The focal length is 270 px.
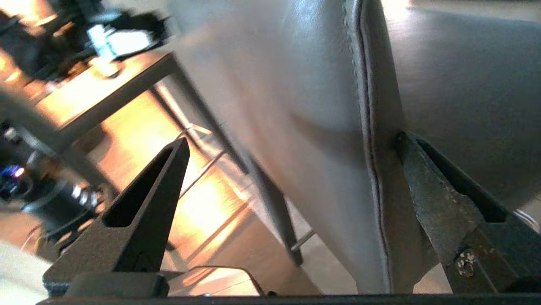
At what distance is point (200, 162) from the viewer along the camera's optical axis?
127.9cm

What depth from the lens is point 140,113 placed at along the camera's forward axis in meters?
1.967

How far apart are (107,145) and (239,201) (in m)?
1.304

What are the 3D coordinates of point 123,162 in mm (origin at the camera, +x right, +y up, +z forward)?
(-886, -44, 1618)

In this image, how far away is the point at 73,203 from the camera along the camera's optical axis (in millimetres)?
522

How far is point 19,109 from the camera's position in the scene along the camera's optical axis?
23.64 inches

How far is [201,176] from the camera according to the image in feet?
3.973

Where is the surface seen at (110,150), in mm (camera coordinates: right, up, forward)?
(-1057, 33, 1780)

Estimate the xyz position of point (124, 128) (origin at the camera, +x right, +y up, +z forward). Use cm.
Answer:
(-103.3, 19.0, 190.8)

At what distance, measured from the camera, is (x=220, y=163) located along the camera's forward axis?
4.045ft

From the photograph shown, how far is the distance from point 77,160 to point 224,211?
0.504m

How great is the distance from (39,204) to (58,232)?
0.216ft

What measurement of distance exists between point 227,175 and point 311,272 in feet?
1.827

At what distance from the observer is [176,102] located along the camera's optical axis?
1272 mm

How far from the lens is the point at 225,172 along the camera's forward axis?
46.59 inches

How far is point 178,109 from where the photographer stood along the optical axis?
4.217 feet

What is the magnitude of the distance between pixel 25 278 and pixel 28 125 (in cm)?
46.3

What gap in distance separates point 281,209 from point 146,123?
1.527 meters
